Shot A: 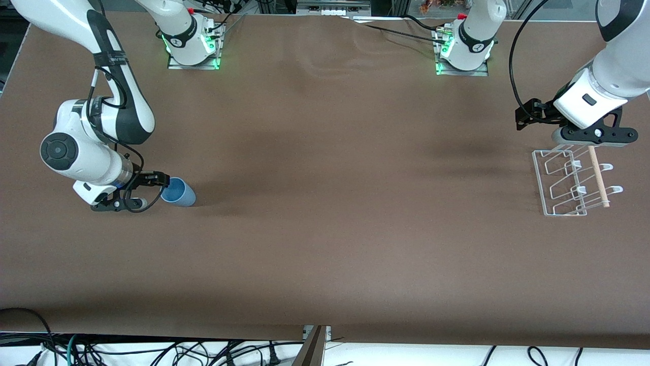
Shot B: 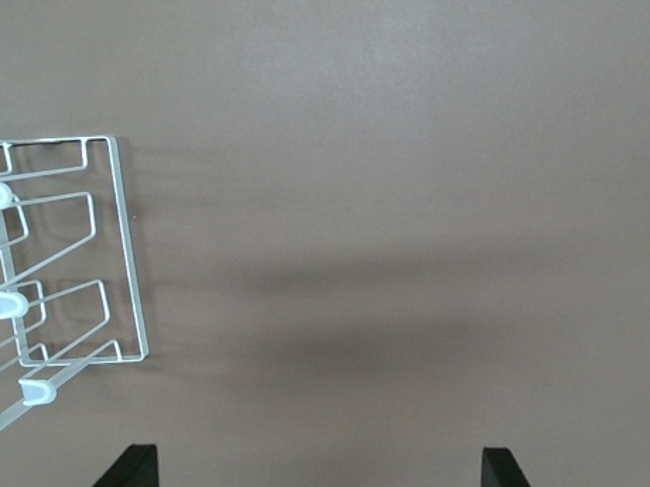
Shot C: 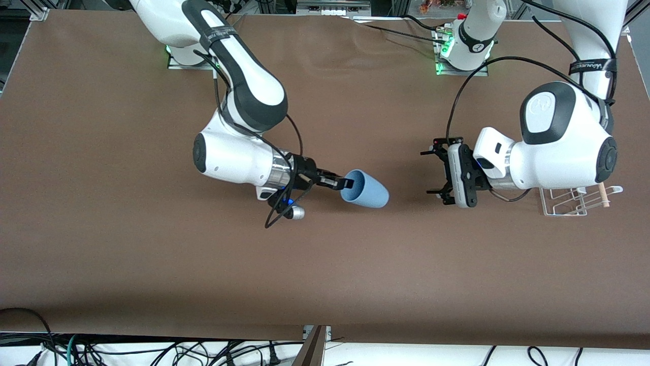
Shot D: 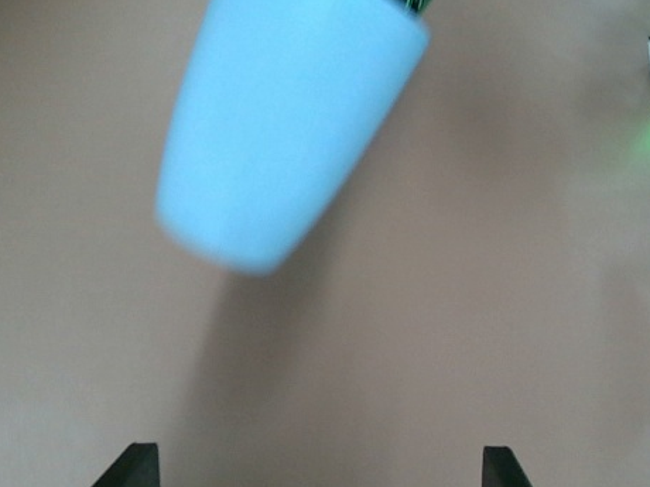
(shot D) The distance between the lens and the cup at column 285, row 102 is 23 cm.
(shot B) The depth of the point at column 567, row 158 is 50 cm.
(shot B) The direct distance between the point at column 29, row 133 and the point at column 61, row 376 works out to 24 cm.
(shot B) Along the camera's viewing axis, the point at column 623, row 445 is 55 cm out.
